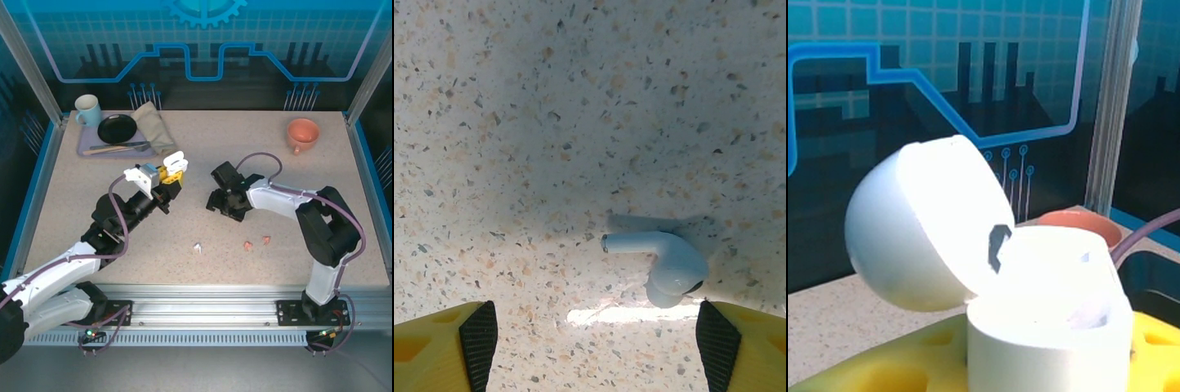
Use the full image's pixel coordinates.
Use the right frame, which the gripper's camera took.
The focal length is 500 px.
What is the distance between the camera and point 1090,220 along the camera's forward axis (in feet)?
2.267

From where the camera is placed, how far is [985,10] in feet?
2.214

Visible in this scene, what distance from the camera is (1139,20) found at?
80.9 centimetres

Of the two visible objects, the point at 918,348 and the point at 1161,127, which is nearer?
the point at 918,348

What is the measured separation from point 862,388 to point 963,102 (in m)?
0.656

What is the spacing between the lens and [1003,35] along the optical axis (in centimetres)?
70.7

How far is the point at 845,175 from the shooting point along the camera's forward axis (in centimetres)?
63.4

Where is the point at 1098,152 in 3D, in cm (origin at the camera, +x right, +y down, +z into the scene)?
(21.2, -8.1, 90.6)

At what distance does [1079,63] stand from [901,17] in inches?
13.24

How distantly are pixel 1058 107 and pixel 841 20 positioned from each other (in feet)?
1.271

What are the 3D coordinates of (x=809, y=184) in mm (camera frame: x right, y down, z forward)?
(-202, -15, 609)

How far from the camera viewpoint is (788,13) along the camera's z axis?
1.745 ft

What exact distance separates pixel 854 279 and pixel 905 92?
0.249 metres

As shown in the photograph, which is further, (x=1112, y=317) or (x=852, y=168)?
(x=852, y=168)

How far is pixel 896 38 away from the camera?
24.10 inches

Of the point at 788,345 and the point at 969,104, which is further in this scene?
the point at 969,104

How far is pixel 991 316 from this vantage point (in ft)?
0.202

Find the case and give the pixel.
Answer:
[1047, 347]
